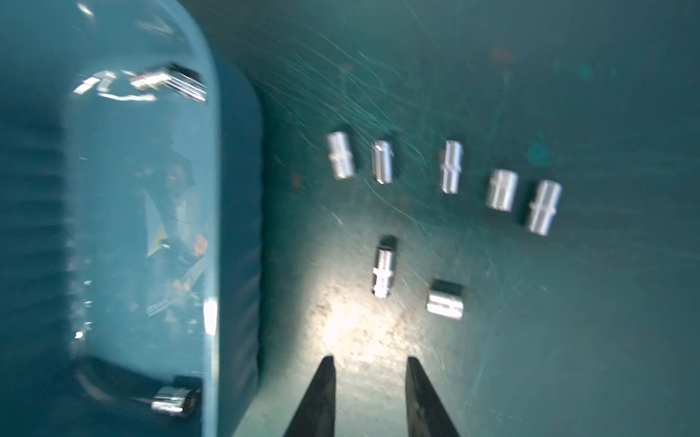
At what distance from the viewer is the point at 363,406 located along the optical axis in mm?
189

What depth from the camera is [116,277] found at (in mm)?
213

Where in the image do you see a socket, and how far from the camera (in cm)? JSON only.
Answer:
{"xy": [173, 401], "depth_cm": 20.1}

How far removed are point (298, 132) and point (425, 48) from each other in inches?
3.41

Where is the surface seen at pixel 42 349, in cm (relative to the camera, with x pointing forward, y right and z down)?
(20.0, -19.9, 7.9)

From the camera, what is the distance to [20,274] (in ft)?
0.616

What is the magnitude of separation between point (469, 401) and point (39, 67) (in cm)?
30.7

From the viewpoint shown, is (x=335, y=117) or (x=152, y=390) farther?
(x=152, y=390)

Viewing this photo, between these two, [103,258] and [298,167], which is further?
[103,258]

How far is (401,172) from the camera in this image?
174 mm

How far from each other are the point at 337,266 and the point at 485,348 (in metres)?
0.099

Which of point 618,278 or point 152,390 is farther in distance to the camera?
point 152,390

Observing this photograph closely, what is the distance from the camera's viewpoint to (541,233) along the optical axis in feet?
0.507

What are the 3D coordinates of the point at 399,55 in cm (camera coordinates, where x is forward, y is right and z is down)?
(16.9, 2.9, -8.8)

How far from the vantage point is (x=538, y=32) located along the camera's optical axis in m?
0.155

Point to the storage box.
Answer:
(211, 189)

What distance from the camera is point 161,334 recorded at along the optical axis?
21.0 cm

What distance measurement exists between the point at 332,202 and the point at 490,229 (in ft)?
0.307

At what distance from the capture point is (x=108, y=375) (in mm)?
221
